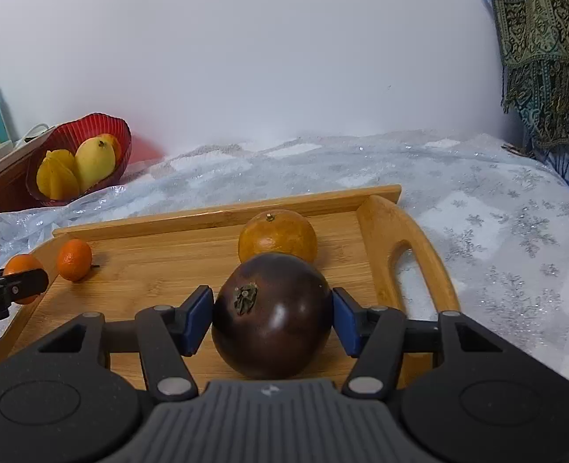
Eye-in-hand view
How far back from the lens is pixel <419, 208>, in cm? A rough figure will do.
~29 cm
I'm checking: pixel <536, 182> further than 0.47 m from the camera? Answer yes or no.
no
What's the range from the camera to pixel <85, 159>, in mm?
~436 mm
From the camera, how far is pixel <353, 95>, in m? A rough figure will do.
~0.54 m
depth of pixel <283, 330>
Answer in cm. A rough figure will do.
~12 cm
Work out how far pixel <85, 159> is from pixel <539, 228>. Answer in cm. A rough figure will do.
~59 cm
